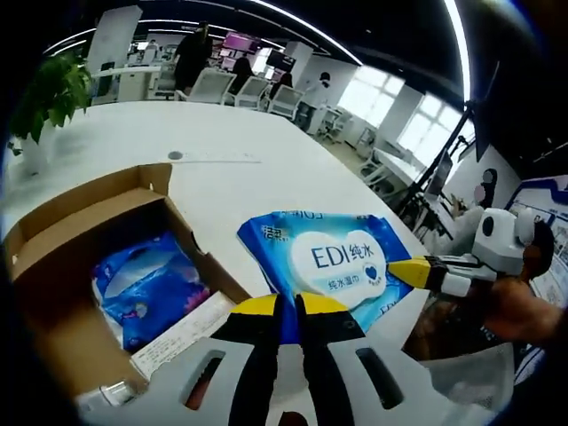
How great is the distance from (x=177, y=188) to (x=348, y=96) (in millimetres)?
5944

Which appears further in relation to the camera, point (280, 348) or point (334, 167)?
point (334, 167)

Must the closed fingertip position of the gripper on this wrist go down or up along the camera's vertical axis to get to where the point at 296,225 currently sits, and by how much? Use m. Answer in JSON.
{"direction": "up", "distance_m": 0.039}

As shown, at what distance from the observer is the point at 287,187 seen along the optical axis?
0.468 metres

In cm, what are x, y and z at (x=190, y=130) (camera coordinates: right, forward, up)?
(-32.3, 50.2, 25.9)

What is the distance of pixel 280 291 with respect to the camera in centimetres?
11.0

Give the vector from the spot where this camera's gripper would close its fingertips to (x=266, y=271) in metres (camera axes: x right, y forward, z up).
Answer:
(-0.013, -0.007, 0.012)

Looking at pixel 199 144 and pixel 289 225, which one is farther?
pixel 199 144

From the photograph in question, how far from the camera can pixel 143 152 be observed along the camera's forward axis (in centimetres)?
34.1

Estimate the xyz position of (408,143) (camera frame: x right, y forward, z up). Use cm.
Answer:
(297.5, 383.9, 172.2)

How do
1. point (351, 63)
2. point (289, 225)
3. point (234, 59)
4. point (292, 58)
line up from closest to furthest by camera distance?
point (289, 225), point (234, 59), point (292, 58), point (351, 63)

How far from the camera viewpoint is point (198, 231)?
272mm

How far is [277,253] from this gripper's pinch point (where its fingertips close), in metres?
0.023

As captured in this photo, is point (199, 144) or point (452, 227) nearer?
point (199, 144)

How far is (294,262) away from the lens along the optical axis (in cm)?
12.7

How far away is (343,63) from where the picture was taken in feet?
14.854

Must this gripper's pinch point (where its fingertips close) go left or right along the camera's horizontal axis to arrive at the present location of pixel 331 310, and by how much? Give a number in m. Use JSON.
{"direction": "right", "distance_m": 0.024}

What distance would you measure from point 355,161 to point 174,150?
13.123 ft

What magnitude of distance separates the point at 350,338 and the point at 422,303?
453mm

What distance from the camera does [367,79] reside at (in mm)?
4225

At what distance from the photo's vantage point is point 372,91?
4.227 m

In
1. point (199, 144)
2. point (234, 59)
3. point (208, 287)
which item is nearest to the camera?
point (208, 287)

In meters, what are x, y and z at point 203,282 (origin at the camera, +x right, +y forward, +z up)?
(-0.095, 0.179, -0.078)

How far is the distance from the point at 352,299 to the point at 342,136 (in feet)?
16.287

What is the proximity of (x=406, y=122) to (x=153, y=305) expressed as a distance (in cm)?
534.0

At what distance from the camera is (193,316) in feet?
0.423

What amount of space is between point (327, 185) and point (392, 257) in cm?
41.6
